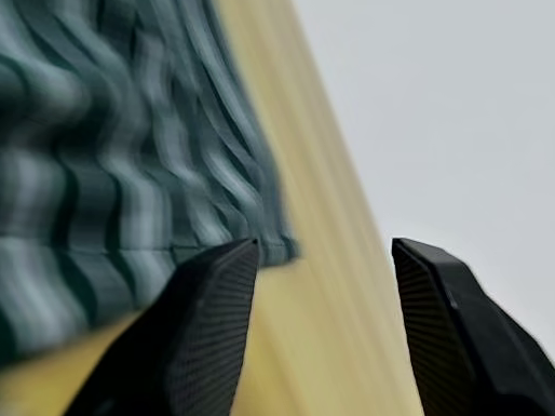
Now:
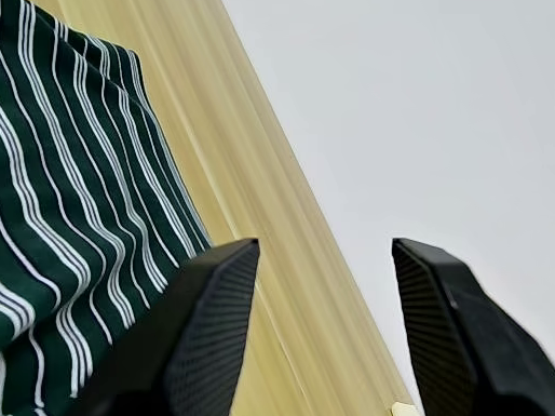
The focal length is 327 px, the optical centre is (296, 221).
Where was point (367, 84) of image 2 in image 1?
[453, 27]
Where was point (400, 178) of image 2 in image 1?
[474, 146]
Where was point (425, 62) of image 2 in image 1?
[529, 5]
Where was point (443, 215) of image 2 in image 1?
[518, 193]
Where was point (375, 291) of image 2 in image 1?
hidden
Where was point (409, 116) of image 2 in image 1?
[499, 71]
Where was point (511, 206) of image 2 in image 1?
out of view
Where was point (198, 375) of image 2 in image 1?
on the gripper
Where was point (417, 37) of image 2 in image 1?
out of view
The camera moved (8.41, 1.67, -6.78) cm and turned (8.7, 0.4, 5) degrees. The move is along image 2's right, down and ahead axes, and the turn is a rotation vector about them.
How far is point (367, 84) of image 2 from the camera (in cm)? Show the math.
Match in image 1: (453, 27)
Lens distortion: small
With the camera's turn undone = (453, 27) rotated by (-8.7, -0.4, -5) degrees = (424, 78)
Disparity in x = 424 - 367 = 57 px
Pixels from centre = 424 - 296 = 128 px
Depth = (focal length * move right - pixels from centre * move ahead) / disparity = (327 * 8.41 - 128 * (-6.78)) / 57 = (2750.07 - (-867.84)) / 57 = 3617.91 / 57 = 63.5 cm
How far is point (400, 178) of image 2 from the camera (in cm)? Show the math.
Match in image 1: (474, 146)
Lens distortion: small
With the camera's turn undone = (474, 146) rotated by (-8.7, -0.4, -5) degrees = (462, 182)
Disparity in x = 462 - 400 = 62 px
Pixels from centre = 462 - 296 = 166 px
Depth = (focal length * move right - pixels from centre * move ahead) / disparity = (327 * 8.41 - 166 * (-6.78)) / 62 = (2750.07 - (-1125.48)) / 62 = 3875.55 / 62 = 62.5 cm
